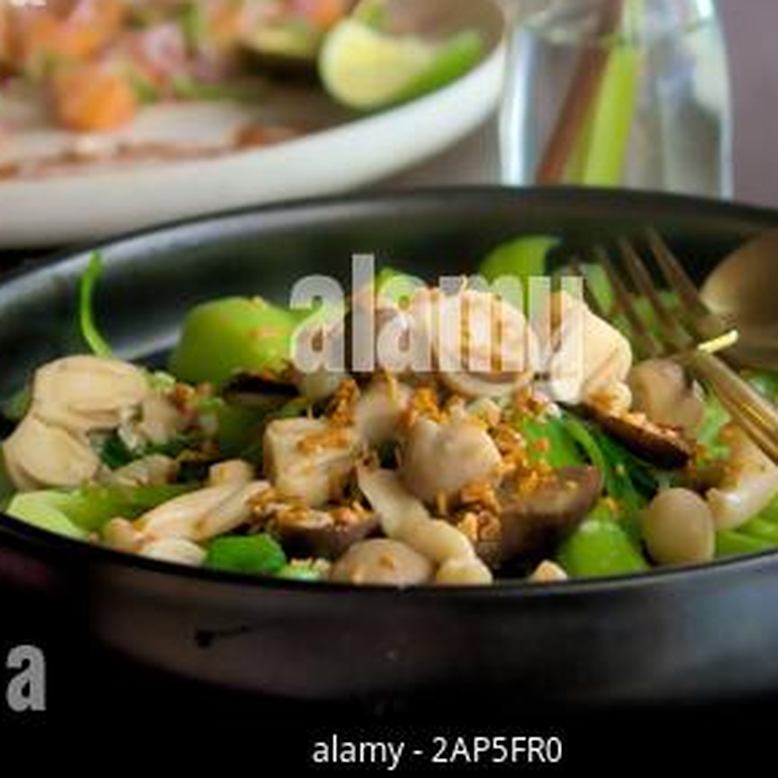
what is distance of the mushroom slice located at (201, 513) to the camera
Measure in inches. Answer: about 24.5 inches
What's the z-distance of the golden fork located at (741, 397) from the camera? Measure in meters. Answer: about 0.642 meters
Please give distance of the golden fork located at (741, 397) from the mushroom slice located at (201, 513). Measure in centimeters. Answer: about 10.4 centimeters
